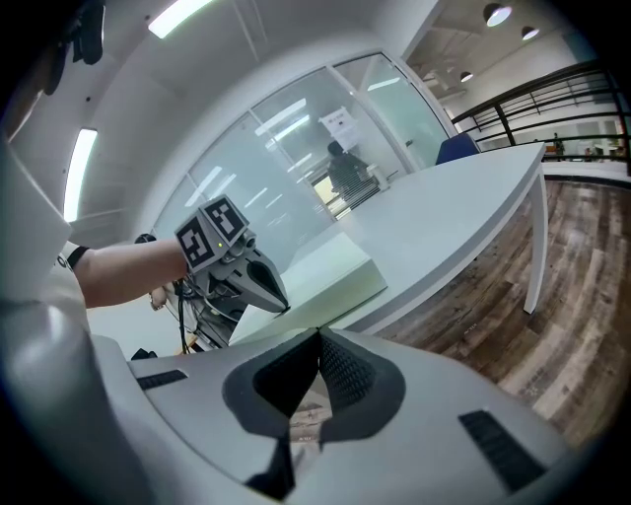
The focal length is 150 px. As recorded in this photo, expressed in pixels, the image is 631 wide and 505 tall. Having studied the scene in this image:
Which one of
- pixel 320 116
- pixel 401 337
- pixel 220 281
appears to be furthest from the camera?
pixel 320 116

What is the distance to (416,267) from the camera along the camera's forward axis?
199 mm

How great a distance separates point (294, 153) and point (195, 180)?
1260 mm

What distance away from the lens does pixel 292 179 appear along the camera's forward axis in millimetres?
1480

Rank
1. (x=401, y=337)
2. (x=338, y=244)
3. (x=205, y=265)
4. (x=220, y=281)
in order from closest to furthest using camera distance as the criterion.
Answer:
(x=205, y=265), (x=220, y=281), (x=338, y=244), (x=401, y=337)

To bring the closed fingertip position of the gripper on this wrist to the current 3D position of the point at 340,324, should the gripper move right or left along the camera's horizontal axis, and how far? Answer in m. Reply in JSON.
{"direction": "right", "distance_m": 0.039}

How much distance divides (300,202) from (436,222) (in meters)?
1.463

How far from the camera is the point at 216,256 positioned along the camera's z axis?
0.498 ft

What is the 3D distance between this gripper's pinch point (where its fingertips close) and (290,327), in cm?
14.3

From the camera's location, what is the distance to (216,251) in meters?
0.151

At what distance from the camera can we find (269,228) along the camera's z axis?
1.632m

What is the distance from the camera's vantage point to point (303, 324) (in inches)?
8.84

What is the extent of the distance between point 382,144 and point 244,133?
1.548 metres

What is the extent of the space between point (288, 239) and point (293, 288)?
143.8 cm

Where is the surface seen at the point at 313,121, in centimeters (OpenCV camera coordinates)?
(-5.8, -142.2, 129.0)

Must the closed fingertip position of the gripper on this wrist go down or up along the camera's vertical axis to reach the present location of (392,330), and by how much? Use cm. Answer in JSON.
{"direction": "down", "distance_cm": 48.2}

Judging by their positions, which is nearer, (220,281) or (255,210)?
(220,281)

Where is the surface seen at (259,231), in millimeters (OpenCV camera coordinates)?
(-674, -265, 1639)

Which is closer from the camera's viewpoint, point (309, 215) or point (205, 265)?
point (205, 265)

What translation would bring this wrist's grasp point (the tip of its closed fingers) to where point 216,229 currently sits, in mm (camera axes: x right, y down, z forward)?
(-114, -83, 49)

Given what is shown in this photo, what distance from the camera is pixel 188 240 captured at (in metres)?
0.149

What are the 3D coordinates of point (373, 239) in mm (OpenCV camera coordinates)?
(151, -42, 397)

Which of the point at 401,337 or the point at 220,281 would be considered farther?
the point at 401,337

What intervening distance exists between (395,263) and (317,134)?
5.574 ft

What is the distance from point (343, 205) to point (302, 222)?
1.614ft

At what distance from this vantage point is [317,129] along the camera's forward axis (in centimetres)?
132.0

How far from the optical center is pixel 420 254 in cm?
21.5
